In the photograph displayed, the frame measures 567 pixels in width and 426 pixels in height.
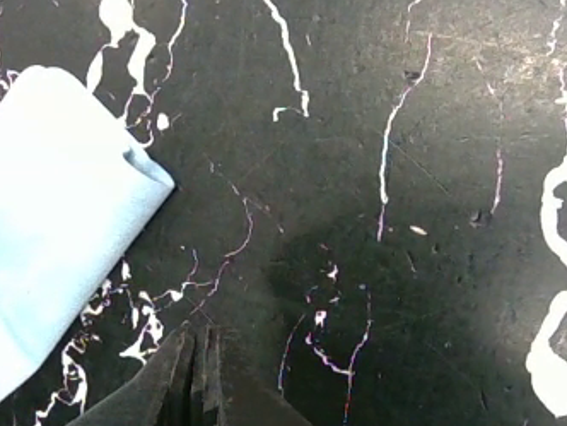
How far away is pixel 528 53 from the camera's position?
17.1cm

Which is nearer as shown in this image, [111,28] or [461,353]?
[461,353]

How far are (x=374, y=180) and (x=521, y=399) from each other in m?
0.069

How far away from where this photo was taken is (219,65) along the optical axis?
0.632 feet

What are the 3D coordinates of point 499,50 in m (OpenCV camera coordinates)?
(0.053, -0.040, 0.173)

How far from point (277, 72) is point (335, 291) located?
62 millimetres

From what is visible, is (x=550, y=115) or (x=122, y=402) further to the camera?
(x=550, y=115)

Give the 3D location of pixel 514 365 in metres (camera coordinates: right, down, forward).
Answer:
(0.060, 0.040, 0.176)

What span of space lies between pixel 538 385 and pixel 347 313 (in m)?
0.052

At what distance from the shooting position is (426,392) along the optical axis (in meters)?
0.182

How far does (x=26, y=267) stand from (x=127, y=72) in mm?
70

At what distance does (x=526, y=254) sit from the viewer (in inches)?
6.84

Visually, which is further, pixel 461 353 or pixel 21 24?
pixel 21 24

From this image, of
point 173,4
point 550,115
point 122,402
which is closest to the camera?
point 122,402

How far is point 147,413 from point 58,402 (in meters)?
0.141

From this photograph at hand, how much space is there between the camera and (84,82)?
20.5 cm

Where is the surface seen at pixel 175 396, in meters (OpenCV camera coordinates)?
(-0.018, 0.030, 0.106)

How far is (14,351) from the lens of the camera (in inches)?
8.36

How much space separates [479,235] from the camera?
176 mm

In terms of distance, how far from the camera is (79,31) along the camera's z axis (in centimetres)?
20.4

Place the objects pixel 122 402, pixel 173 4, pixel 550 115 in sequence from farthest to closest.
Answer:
1. pixel 173 4
2. pixel 550 115
3. pixel 122 402

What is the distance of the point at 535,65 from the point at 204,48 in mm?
87

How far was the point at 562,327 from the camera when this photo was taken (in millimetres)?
172
